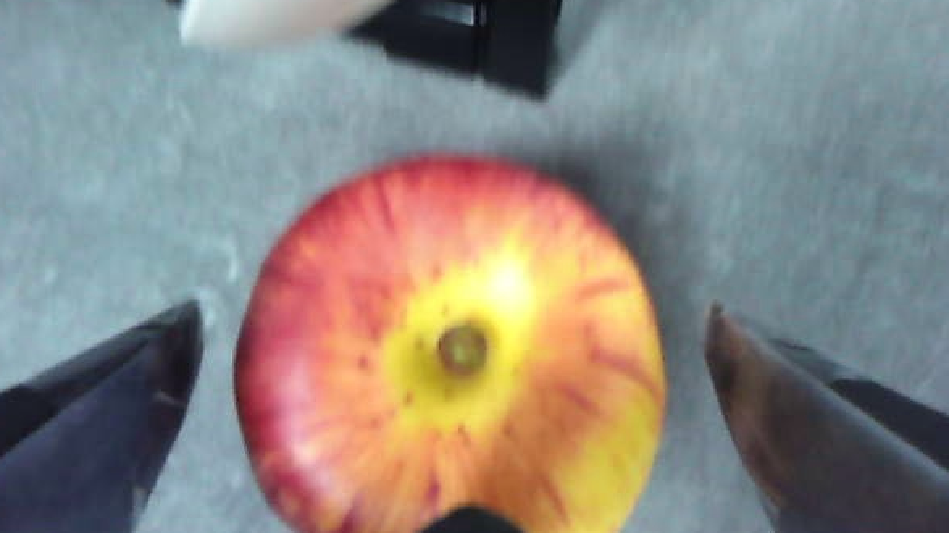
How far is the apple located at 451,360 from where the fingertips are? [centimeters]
Measured at the fingertips, my distance to the apple located at 451,360 is 2.9 centimeters.
